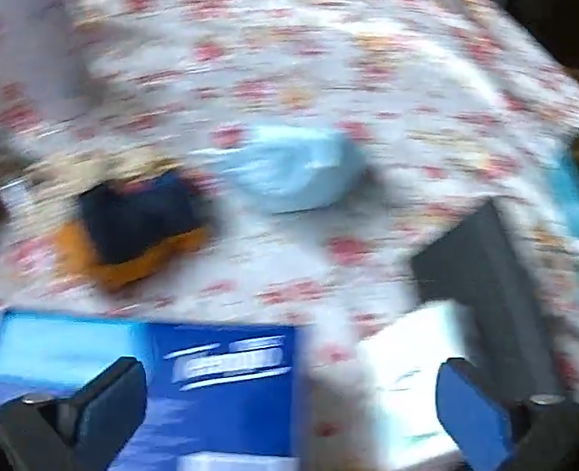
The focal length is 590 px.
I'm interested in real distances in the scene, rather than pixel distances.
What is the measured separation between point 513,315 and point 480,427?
0.541 feet

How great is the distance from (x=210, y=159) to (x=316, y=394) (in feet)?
0.597

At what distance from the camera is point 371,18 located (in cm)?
49.3

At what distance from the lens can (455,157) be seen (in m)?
0.399

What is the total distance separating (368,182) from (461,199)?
0.202 feet

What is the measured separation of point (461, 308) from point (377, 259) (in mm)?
72

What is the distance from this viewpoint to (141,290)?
335mm

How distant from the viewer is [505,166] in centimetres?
39.7

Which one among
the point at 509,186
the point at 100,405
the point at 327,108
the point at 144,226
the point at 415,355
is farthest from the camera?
the point at 327,108

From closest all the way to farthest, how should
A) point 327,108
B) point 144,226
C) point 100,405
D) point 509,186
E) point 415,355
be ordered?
point 100,405, point 415,355, point 144,226, point 509,186, point 327,108

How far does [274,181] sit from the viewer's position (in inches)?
12.75

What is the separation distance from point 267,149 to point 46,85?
0.196m

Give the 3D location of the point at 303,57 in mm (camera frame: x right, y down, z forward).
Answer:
(11, -145, 466)

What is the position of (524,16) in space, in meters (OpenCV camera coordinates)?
(0.423, -0.394, 0.953)

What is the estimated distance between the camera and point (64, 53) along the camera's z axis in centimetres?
39.4

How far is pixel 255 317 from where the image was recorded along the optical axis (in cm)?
32.3

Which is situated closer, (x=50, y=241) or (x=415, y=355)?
(x=415, y=355)

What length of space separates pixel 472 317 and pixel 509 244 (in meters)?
0.040

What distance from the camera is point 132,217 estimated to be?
316mm

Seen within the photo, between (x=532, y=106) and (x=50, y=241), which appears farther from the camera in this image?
(x=532, y=106)

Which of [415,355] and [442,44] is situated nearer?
[415,355]

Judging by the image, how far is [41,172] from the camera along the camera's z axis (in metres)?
0.355

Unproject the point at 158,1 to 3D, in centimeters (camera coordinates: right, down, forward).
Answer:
(-12.5, -22.2, 52.1)
